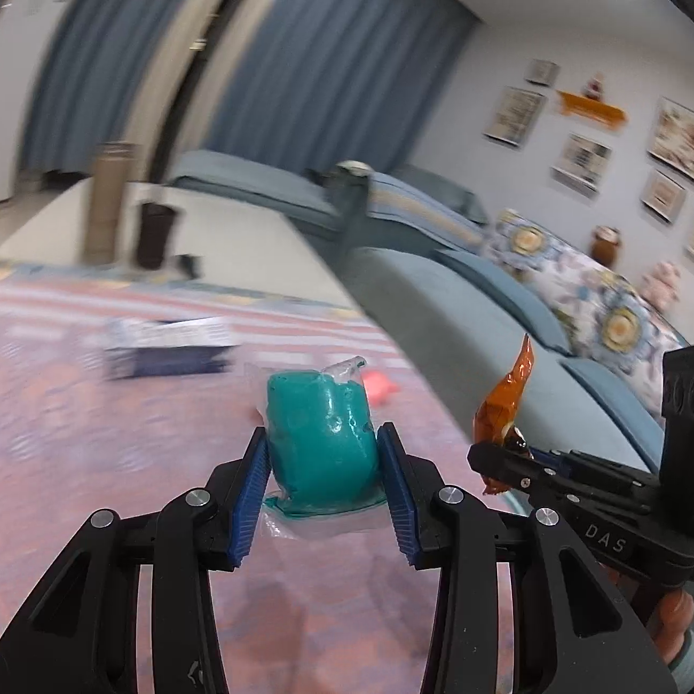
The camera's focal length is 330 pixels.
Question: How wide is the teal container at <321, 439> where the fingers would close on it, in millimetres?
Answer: Best guess: 37 millimetres.

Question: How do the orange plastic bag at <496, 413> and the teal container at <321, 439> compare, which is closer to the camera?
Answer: The teal container is nearer.

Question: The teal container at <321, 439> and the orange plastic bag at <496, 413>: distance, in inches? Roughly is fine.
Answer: ~4 inches

